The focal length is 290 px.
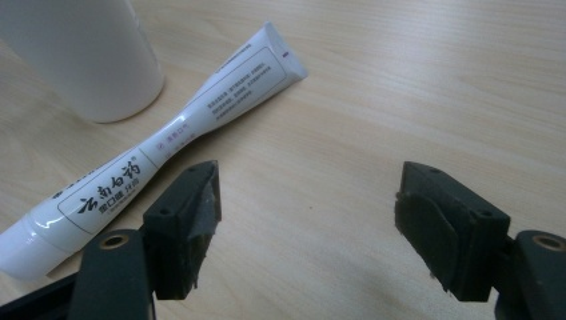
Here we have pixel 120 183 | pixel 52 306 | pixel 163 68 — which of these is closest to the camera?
pixel 52 306

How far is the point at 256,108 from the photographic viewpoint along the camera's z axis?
20.0 centimetres

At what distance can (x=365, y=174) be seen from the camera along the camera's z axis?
15.9 centimetres

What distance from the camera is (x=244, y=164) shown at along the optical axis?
0.172 metres

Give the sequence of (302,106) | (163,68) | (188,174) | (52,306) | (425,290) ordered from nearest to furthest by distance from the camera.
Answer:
1. (52,306)
2. (188,174)
3. (425,290)
4. (302,106)
5. (163,68)

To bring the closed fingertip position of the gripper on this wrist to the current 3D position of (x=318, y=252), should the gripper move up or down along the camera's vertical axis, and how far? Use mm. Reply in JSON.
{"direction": "down", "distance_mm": 35}

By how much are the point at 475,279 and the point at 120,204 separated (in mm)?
152

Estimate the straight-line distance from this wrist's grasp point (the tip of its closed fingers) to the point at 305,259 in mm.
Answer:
44

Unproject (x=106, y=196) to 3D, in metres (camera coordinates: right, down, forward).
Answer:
(-0.086, 0.018, 0.141)

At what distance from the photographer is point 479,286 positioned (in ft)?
0.226

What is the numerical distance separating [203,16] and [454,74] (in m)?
0.232

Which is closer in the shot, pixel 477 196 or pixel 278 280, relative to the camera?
pixel 477 196

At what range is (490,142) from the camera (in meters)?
0.162

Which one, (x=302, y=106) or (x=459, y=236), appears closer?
(x=459, y=236)

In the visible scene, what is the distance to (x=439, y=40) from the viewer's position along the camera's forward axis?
22.1 cm

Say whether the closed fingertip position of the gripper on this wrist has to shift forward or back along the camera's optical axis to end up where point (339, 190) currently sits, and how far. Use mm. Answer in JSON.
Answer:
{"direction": "forward", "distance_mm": 43}

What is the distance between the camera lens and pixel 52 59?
0.163 metres

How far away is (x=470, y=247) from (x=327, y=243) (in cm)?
7.8

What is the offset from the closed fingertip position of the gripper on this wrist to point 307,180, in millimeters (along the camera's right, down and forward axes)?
(5, 3, 49)

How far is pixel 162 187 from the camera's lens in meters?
0.169

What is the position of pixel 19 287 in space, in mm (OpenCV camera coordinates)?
(-129, 62, 142)

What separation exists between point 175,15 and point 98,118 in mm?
155

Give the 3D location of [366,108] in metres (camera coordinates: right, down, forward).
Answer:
(0.055, -0.034, 0.188)

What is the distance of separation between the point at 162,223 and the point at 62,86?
0.169m

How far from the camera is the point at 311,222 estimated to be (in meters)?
0.146

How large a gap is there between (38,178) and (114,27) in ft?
0.355

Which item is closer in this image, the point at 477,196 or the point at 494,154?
the point at 477,196
